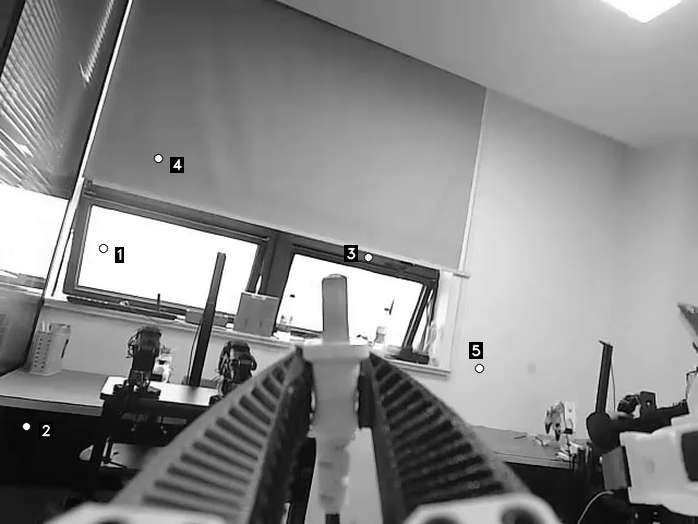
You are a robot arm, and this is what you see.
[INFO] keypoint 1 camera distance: 2.17 meters
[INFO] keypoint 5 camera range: 2.62 meters
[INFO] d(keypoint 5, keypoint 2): 2.02 meters
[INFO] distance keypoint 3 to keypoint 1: 1.23 meters
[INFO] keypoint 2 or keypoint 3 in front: Keypoint 2
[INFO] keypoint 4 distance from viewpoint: 2.00 meters
